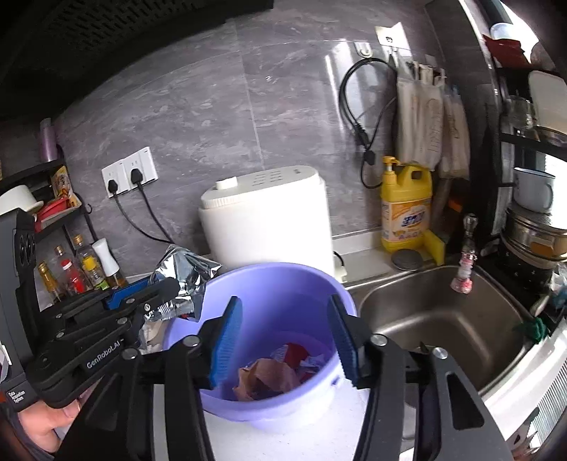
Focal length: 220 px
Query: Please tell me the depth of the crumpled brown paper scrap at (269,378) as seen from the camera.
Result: approximately 23.5 centimetres
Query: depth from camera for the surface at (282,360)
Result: approximately 29.5 centimetres
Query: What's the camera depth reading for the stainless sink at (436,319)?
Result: approximately 45.7 centimetres
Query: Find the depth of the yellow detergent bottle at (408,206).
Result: approximately 45.0 centimetres
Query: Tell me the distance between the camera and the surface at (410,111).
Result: approximately 36.7 centimetres
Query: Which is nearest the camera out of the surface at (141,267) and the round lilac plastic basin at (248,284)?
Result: the round lilac plastic basin at (248,284)
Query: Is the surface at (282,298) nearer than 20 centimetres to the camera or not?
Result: no
